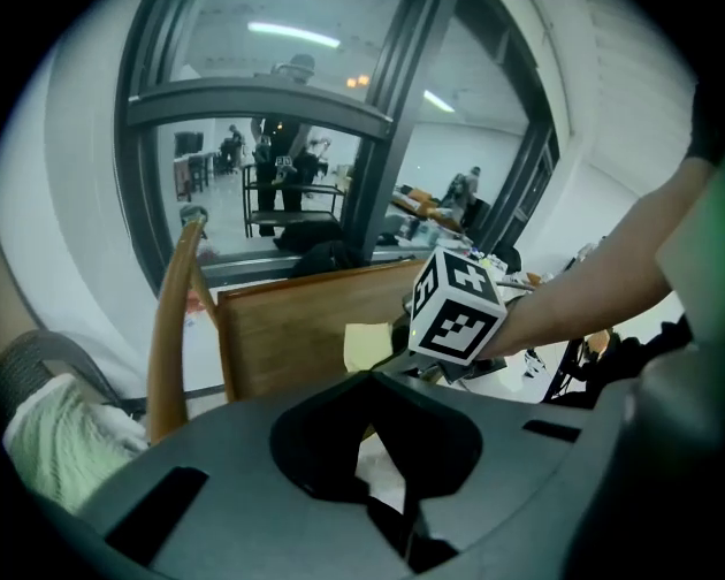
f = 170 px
- How far does the camera sit from pixel x=510, y=305, in centimeters? Format: JSON
- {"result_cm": 13.5}
- Which lies at the greater depth: pixel x=449, y=277 or pixel x=442, y=242? Format: JSON
- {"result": "pixel x=442, y=242"}
- Depth estimate for pixel x=366, y=144, please. Report lengths in centimeters. Format: JSON
- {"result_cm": 62.4}
- Please determine how far apart pixel x=308, y=358 and pixel x=366, y=144 are. Report lengths in centimeters. Format: JSON
- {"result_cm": 83.6}
- I'm trying to figure out if pixel x=386, y=280 or pixel x=308, y=358 is closer to the camera. Which? Format: JSON
- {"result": "pixel x=308, y=358"}
- Please tell me the depth of pixel x=359, y=353 as seen from the camera. Report lengths in centimeters. Format: JSON
- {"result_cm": 24.7}
